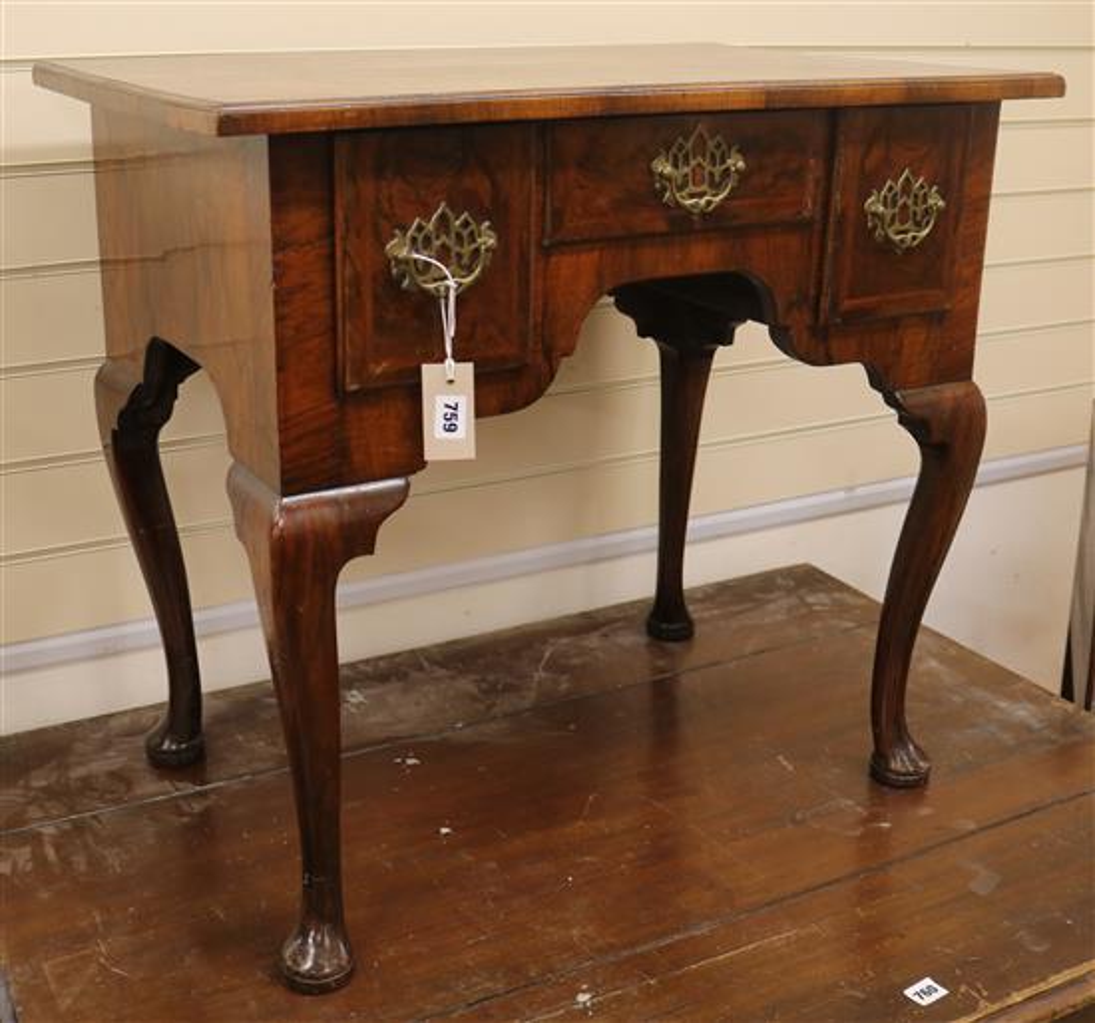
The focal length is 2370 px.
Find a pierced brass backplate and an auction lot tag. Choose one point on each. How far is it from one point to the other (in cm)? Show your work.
Pierced brass backplate: at (440, 247), depth ≈ 190.3 cm
Auction lot tag: at (448, 410), depth ≈ 194.1 cm
Difference in the image plane ≈ 13.0 cm
Depth difference = 194.1 - 190.3 = 3.8 cm
Total distance = √(difference in the image plane² + depth difference²) = √(13.0² + 3.8²) = 13.5 cm
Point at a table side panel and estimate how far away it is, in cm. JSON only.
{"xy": [192, 263], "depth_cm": 201.2}
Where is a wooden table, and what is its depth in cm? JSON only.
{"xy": [528, 261], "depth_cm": 195.8}
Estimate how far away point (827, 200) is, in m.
2.097
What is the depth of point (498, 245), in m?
1.940
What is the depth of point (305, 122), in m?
1.781
